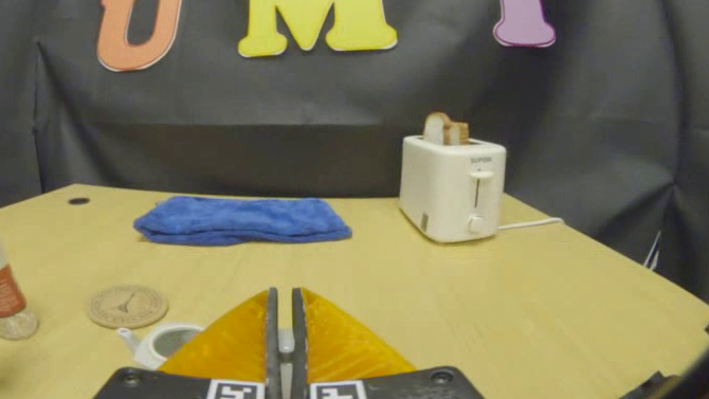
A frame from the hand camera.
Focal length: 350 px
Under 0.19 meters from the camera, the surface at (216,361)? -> Yes
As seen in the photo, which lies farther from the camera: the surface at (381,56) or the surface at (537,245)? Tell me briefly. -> The surface at (381,56) lies farther out.
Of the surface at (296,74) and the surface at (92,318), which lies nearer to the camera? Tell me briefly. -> It looks like the surface at (92,318) is nearer.
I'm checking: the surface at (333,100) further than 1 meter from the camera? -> No
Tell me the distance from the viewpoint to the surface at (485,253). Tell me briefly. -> About 0.49 meters.
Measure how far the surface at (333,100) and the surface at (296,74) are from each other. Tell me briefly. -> My estimate is 0.10 meters.
